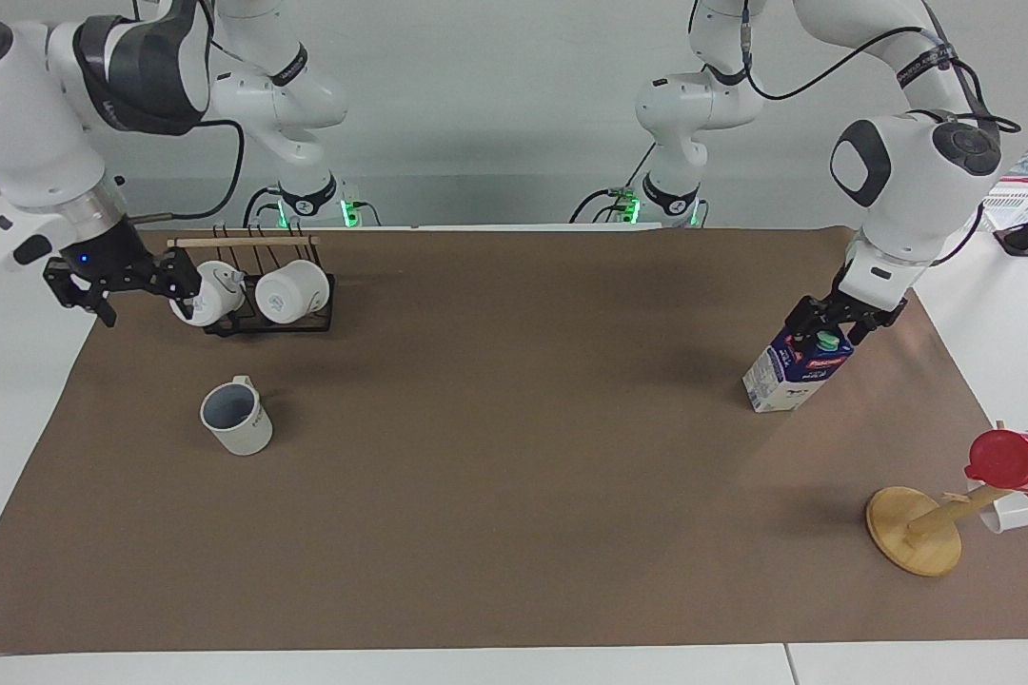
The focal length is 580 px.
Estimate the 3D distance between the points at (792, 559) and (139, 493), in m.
0.987
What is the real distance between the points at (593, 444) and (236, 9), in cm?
90.7
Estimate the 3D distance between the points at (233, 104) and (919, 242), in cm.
109.8
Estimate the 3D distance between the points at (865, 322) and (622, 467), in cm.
40.5
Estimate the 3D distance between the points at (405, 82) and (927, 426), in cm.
145.3
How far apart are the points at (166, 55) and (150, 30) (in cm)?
2.4
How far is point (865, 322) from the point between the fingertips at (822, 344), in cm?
7.4
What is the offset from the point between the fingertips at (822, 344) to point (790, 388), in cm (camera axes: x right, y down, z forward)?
-2.1, 6.9, 5.2
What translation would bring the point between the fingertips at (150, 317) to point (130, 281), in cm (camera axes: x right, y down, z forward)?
2.5, -3.7, -8.0
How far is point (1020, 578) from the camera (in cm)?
85.3
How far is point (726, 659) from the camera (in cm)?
77.8
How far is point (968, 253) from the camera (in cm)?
124.7
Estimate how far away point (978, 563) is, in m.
0.864
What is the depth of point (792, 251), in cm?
122.3
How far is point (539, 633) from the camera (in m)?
0.793
